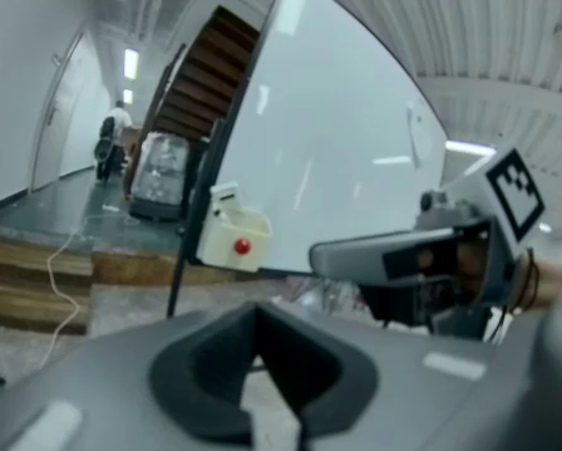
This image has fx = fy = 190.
Please identify which of pixel (x=98, y=209) and pixel (x=151, y=124) is nearest the camera. Reply in plain English.
Pixel (x=98, y=209).
distance from camera to pixel (x=408, y=212), in feet? Roughly is fine. Reply in plain English.
Maybe 3 feet.
Which is the closer of the two, pixel (x=246, y=146) or pixel (x=242, y=39)? Reply in plain English.
That's pixel (x=246, y=146).
